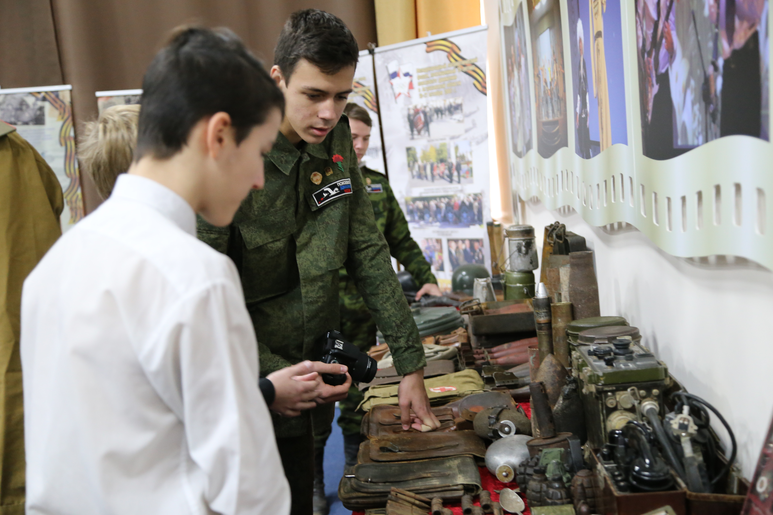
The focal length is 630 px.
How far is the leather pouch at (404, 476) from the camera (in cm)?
156.6
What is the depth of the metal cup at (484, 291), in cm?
316.4
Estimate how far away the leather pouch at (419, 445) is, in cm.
175.2
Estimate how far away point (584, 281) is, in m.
1.90
